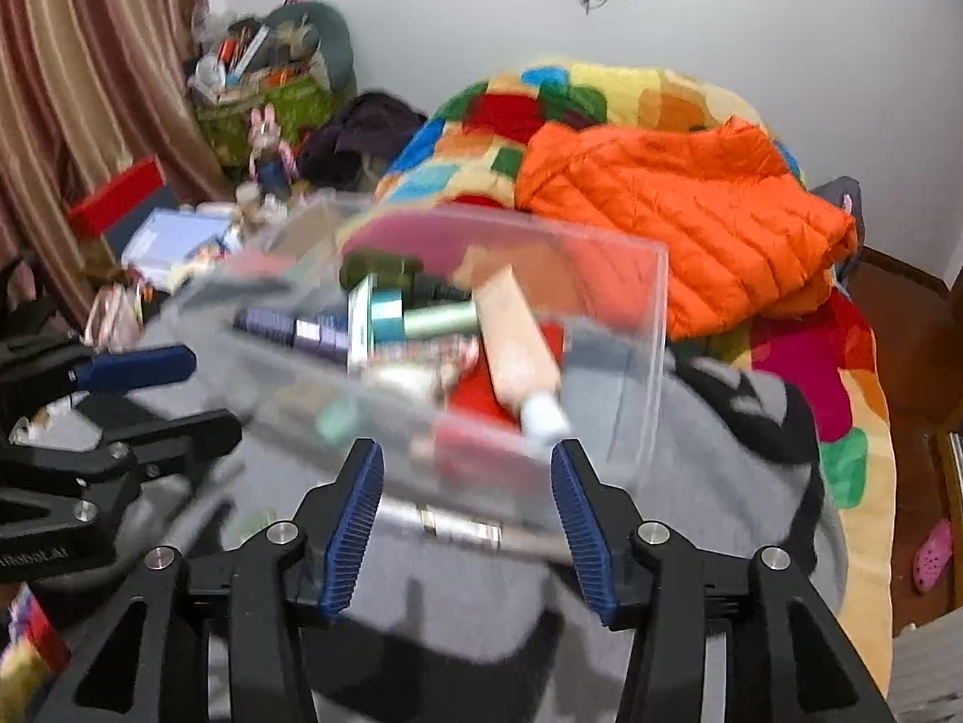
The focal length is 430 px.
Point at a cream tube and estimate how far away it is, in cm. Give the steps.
Location: (519, 359)
Endpoints: (490, 373), (547, 346)
Span in pixels = √((547 − 490)² + (373 − 346)²) = 63 px
Physical span ≈ 3.2 cm
Depth = focal length × physical span ÷ span in pixels = 430 × 3.2 ÷ 63 = 21.8 cm
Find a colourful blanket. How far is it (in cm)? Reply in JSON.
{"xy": [465, 156], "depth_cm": 69.3}
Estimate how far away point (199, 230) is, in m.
0.783
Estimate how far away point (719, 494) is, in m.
0.184
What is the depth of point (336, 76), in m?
1.472
